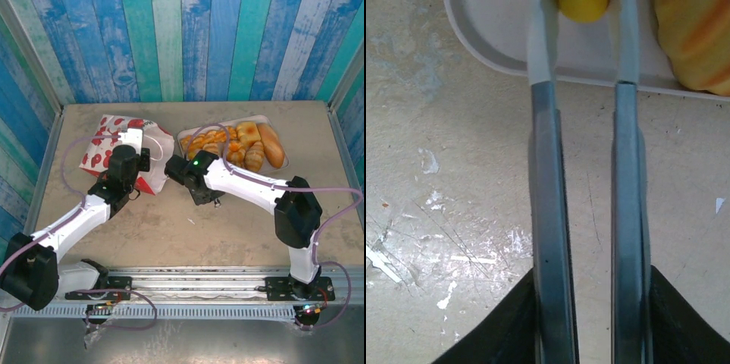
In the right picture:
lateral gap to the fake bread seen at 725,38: right 7.2 centimeters
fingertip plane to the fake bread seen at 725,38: 11.1 centimeters
